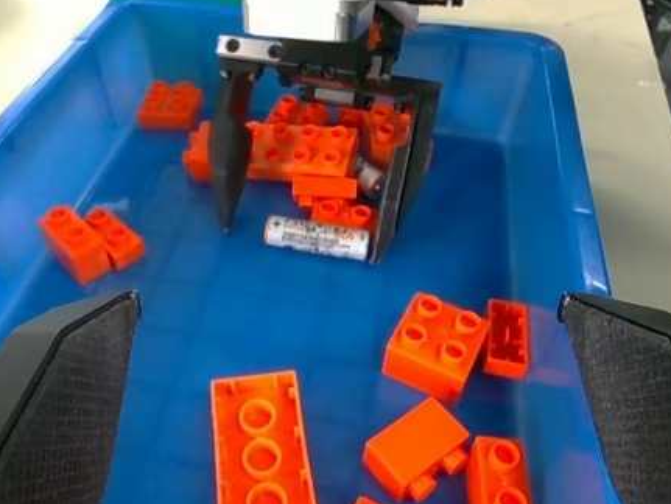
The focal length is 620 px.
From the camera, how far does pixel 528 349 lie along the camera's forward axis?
8.79 inches

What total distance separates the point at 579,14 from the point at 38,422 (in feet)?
1.656

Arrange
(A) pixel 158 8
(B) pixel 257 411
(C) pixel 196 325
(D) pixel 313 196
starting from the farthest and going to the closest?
(A) pixel 158 8 > (D) pixel 313 196 > (C) pixel 196 325 > (B) pixel 257 411

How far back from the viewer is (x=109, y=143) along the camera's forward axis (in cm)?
30.3

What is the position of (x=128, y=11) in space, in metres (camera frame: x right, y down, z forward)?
(-0.107, -0.125, 0.313)

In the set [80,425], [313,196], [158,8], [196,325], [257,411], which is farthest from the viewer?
[158,8]

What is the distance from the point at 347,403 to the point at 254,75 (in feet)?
0.473

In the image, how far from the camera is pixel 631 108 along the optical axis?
38.0cm

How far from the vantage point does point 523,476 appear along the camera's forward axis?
184 mm

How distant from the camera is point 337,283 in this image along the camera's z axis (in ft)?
0.834

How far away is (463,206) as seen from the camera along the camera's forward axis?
0.958 feet

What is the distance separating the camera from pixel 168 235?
0.879 feet

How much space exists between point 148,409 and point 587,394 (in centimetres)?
15.7

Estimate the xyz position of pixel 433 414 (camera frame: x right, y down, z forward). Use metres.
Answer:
(0.031, 0.053, 0.199)

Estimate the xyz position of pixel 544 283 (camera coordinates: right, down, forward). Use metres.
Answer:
(0.074, 0.012, 0.223)

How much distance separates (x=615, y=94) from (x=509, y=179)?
0.142 m

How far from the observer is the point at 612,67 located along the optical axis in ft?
1.376

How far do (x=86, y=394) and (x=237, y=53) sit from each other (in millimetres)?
205

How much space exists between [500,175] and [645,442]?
0.242 meters

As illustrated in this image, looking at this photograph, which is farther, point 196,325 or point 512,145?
point 512,145

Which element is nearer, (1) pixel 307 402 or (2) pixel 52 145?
(1) pixel 307 402

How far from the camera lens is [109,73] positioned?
0.979 ft

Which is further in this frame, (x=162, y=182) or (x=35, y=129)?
(x=162, y=182)
